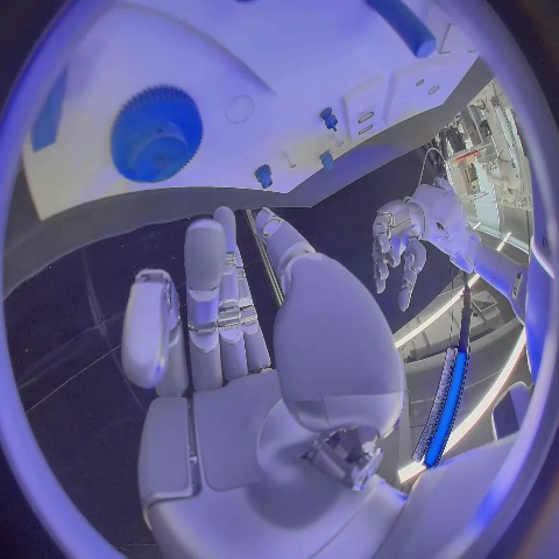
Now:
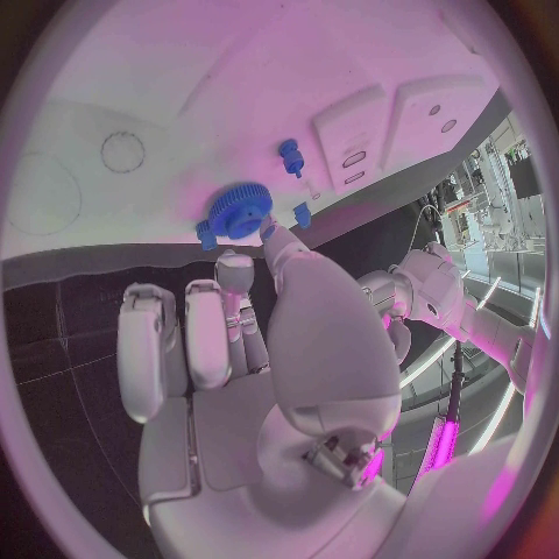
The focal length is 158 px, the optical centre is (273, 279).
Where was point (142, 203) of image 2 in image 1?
[233, 147]
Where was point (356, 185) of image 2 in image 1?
[367, 135]
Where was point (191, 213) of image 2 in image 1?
[259, 158]
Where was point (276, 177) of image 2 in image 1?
[316, 132]
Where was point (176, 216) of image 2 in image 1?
[247, 160]
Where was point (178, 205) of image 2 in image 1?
[253, 151]
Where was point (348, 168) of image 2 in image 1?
[361, 123]
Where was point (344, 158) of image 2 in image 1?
[359, 117]
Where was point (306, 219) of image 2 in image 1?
[330, 163]
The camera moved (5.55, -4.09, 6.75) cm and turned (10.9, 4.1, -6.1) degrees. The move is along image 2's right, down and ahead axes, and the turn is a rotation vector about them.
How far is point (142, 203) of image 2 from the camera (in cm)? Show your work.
Same point in image 1: (233, 147)
Lens distortion: too large to triangulate
Depth ≈ 8.8 cm
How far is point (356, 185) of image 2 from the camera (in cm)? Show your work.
Same point in image 1: (367, 135)
Lens distortion: too large to triangulate
Depth ≈ 20.1 cm
